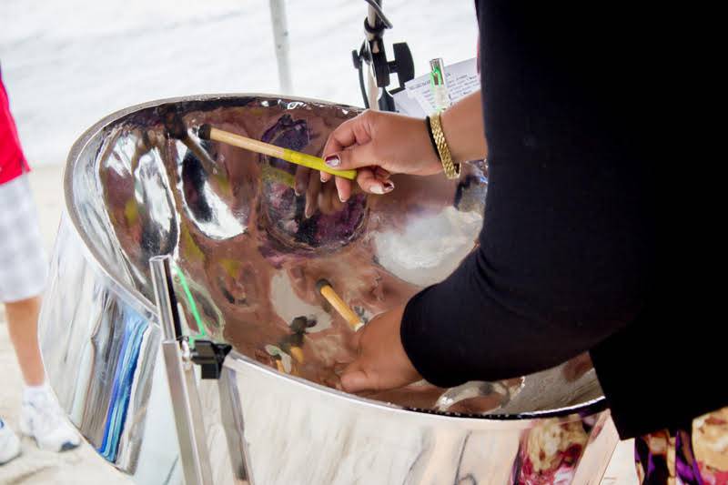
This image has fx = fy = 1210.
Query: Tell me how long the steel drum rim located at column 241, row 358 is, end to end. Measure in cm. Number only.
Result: 56
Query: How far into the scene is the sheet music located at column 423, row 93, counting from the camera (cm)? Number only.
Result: 193
